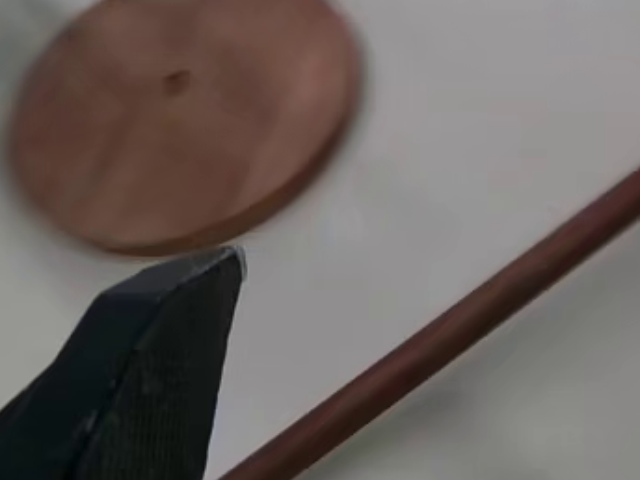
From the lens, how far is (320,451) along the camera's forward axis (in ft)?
0.628

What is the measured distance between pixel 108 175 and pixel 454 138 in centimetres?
12.7

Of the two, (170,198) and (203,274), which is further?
(170,198)

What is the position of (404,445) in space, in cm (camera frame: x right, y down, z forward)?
(2.3, 5.6, 20.2)

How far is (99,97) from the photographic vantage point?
0.298 metres

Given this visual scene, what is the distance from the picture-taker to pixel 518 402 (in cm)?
19.7

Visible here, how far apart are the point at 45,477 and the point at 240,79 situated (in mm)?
239

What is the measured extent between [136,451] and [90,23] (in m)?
0.285

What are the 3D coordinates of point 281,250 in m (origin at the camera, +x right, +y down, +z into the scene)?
(-0.012, 0.003, 0.258)

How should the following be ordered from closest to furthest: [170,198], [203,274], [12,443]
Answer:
1. [12,443]
2. [203,274]
3. [170,198]

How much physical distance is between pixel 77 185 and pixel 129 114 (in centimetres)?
3.4

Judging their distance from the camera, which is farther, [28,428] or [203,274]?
[203,274]

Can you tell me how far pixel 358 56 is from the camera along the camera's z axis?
289 millimetres

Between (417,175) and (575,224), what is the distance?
0.078 m

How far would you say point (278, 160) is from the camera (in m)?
0.264

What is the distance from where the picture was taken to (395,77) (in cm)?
28.0

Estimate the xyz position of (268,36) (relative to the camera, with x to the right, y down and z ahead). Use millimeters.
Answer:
(-20, -81, 293)

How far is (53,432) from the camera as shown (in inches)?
2.51

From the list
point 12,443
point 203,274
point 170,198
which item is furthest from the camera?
point 170,198

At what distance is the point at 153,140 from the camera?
0.924ft

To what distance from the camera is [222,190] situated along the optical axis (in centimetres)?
26.4

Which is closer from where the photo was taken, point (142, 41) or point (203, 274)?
point (203, 274)

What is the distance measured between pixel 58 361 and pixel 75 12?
0.304 meters
